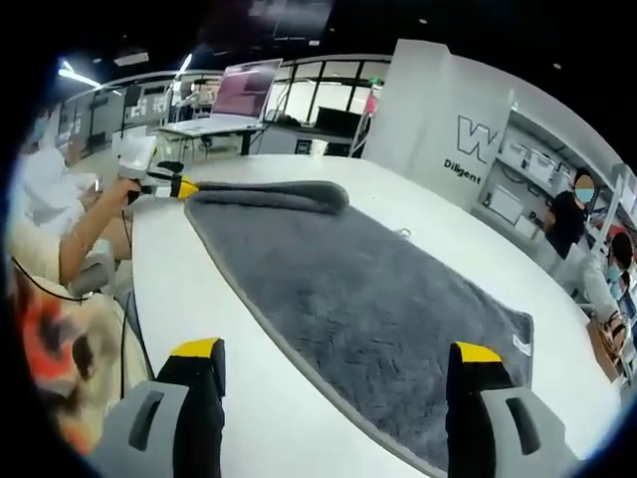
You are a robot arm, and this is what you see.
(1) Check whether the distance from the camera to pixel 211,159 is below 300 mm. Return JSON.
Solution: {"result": false}
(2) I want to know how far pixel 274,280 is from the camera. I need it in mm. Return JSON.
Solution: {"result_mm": 239}
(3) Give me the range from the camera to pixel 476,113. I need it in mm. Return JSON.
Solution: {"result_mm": 1708}
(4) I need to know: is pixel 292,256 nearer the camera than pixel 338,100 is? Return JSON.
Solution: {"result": true}
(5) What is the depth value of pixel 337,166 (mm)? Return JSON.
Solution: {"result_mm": 855}
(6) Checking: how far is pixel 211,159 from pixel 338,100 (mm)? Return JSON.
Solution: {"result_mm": 3884}
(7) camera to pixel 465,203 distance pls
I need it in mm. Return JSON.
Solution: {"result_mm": 2197}
